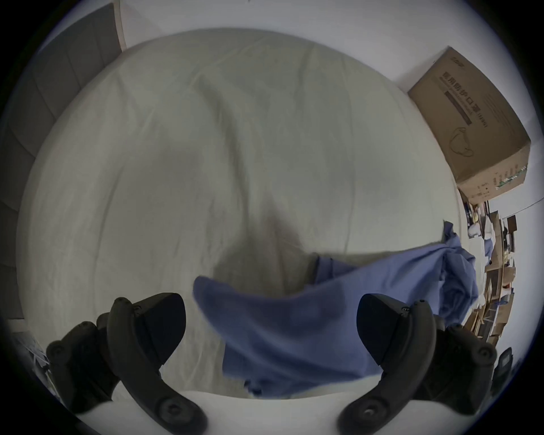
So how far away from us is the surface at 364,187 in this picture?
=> about 17.8 centimeters
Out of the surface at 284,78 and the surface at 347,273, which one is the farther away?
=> the surface at 284,78
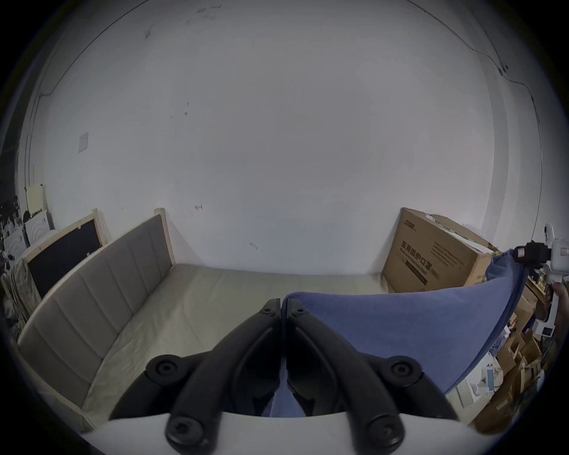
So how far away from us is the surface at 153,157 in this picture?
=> about 78.1 centimeters
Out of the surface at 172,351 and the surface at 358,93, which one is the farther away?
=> the surface at 358,93
